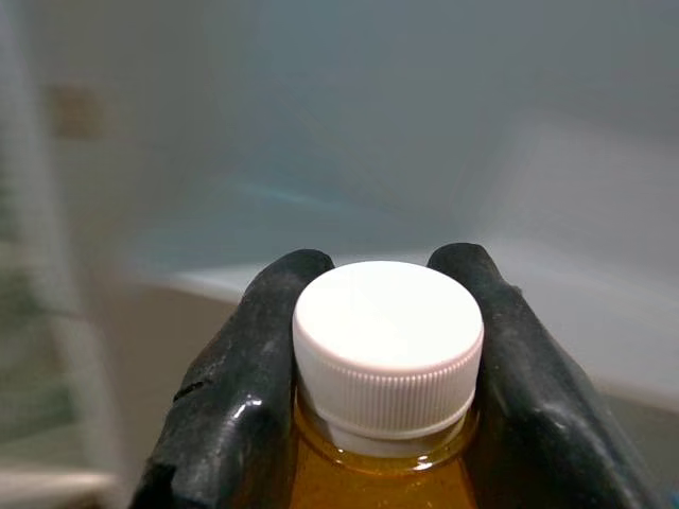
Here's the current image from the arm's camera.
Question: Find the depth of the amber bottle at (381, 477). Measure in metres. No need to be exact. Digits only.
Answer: 0.06

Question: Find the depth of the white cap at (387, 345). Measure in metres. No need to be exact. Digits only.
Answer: 0.06

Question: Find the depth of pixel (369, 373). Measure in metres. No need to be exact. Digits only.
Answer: 0.06

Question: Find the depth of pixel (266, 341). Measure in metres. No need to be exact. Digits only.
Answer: 0.06

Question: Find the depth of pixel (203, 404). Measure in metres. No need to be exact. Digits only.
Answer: 0.06

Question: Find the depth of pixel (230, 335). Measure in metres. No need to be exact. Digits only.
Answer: 0.06

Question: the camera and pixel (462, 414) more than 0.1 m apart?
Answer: nope

